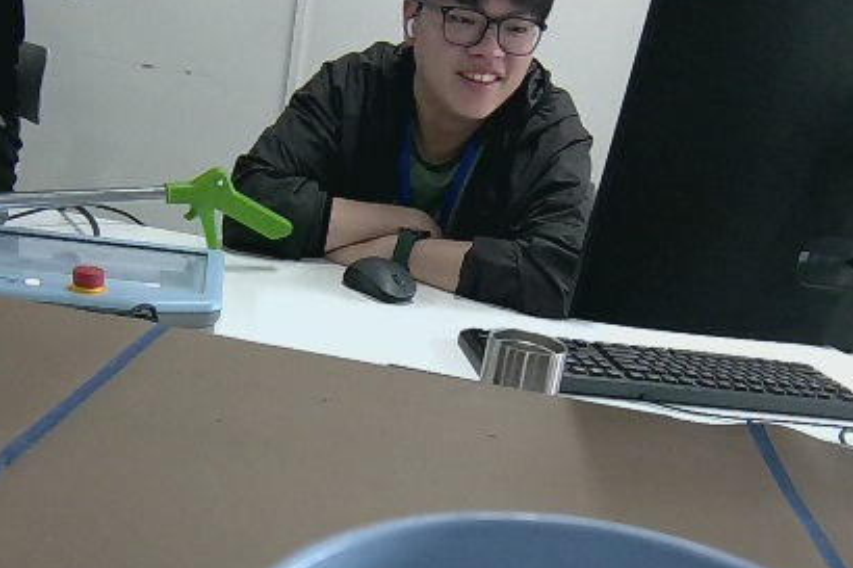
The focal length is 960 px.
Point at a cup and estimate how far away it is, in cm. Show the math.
Position in the image: (521, 358)
Edges: (484, 352), (562, 367)
Size in the image = √((562 - 484)² + (367 - 352)²) = 79 px
Actual size ≈ 5.7 cm
Depth = focal length × actual size / size in the image = 960 × 5.7 / 79 = 69.3 cm
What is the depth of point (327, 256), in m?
1.32
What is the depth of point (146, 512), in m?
0.41
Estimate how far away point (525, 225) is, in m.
1.26
